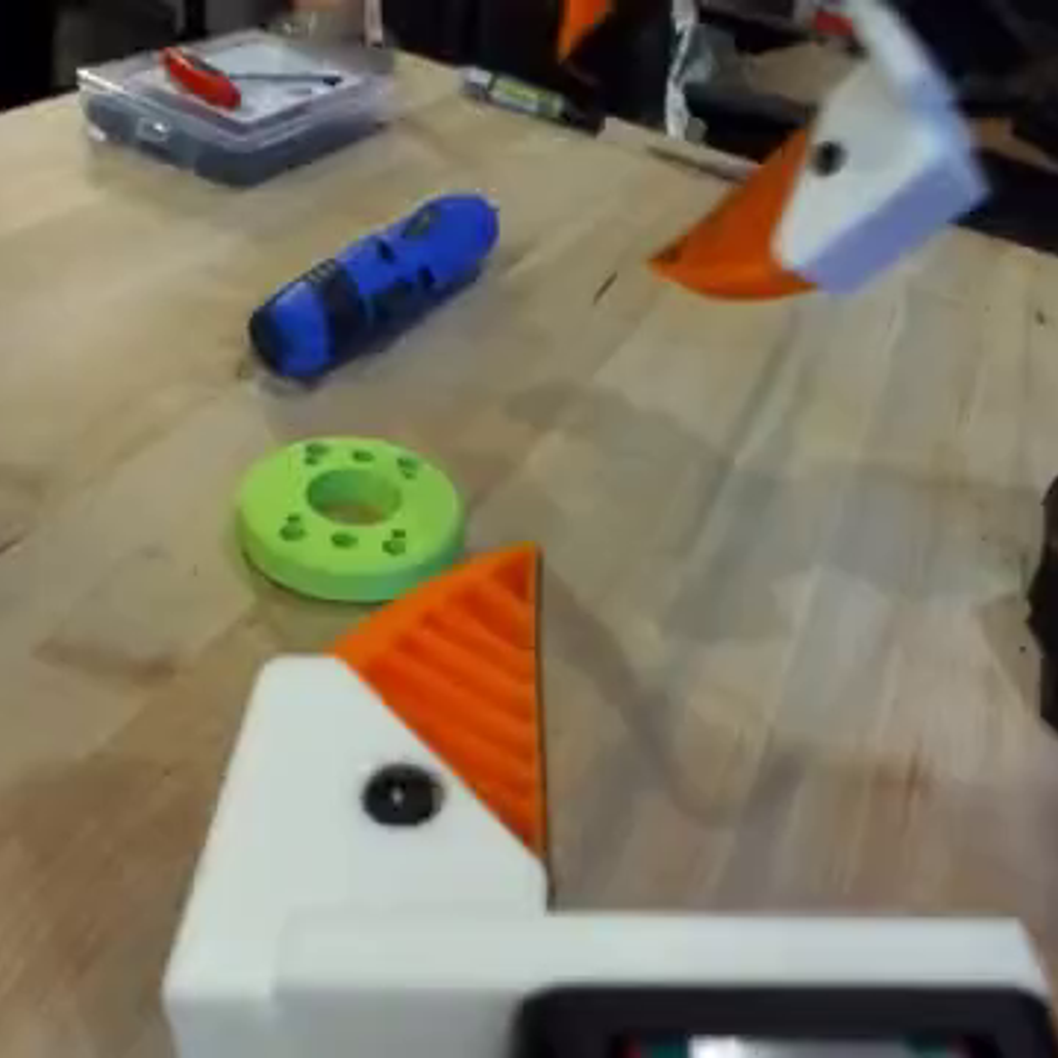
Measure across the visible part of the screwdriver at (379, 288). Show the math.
True span ≈ 4.9 cm
Edge pixels: (353, 245), (404, 328)
Span in pixels = √((404 - 353)² + (328 - 245)²) = 97 px
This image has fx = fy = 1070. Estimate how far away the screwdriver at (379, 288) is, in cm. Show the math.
Distance = focal length · true span / span in pixels = 1070 · 4.9 / 97 = 54.1 cm
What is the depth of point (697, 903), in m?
0.33
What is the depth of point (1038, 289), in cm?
81.9
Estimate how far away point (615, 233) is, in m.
0.75
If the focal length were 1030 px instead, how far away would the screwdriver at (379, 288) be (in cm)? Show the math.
Distance = focal length · true span / span in pixels = 1030 · 4.9 / 97 = 52.0 cm
